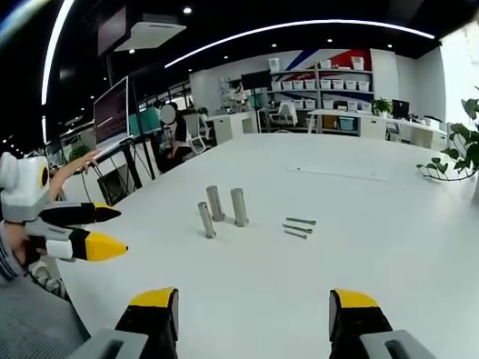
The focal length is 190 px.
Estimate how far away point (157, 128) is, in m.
1.652
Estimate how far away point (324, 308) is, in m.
0.177
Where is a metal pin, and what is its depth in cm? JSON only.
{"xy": [218, 215], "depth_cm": 35.5}
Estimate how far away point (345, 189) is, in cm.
39.8
